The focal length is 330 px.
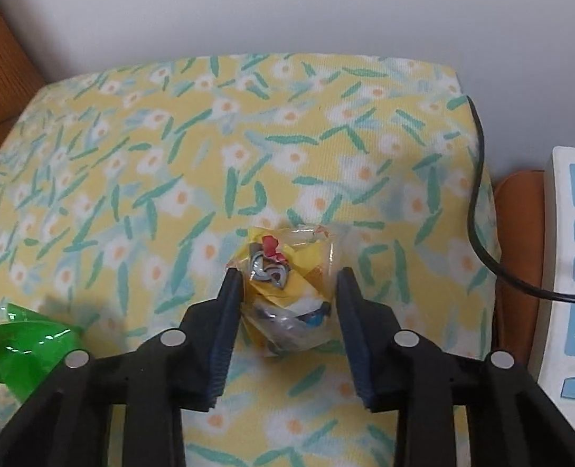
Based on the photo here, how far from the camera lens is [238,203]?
0.160m

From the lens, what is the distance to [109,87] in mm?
219

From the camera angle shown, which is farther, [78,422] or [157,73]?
[157,73]

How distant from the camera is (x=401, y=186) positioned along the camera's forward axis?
0.152 meters

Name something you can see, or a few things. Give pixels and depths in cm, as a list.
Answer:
- small crumpled yellow wrapper (290, 293): 11.2 cm

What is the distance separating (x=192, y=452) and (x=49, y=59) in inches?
15.22

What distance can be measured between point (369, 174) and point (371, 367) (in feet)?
0.350

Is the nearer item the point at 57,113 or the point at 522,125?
the point at 57,113

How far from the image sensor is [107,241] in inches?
6.35

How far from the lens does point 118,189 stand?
0.175 m

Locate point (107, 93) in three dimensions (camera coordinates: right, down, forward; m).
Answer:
(-0.146, -0.108, 0.215)

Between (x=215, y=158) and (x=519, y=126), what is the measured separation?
0.947ft

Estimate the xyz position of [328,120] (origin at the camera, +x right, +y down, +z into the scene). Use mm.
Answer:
(23, -64, 174)

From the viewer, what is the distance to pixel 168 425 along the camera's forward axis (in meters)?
0.053

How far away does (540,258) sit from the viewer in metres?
0.172

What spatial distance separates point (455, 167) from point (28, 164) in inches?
11.92

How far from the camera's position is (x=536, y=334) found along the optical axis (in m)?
0.147

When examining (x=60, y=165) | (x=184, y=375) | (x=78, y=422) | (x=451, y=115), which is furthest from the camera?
(x=60, y=165)
